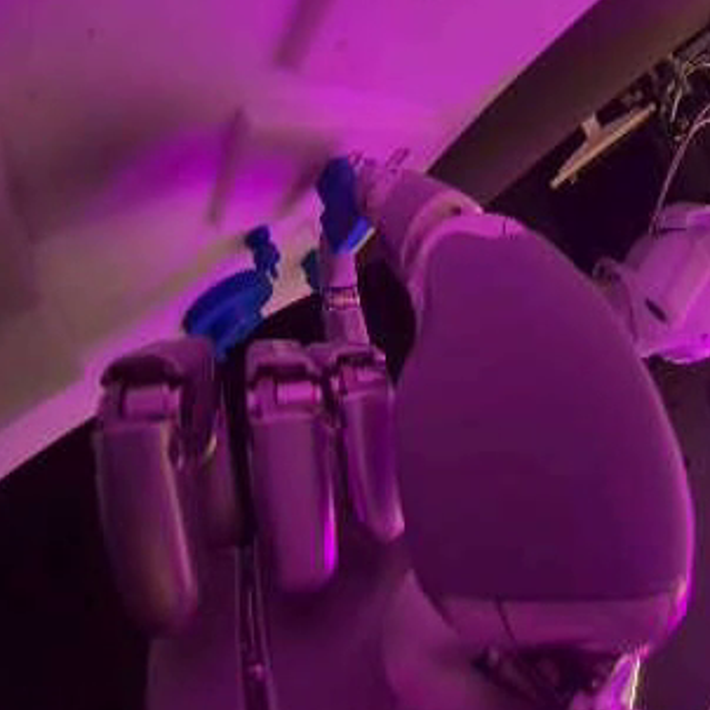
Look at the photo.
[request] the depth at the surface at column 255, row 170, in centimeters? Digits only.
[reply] 11
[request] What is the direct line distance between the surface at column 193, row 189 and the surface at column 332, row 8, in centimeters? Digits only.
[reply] 7
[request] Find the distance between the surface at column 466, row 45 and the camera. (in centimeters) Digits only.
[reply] 10
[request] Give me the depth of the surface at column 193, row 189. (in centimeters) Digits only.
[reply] 10
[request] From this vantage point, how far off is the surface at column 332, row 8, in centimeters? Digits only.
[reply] 6
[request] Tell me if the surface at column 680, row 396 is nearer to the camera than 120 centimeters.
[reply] Nope.
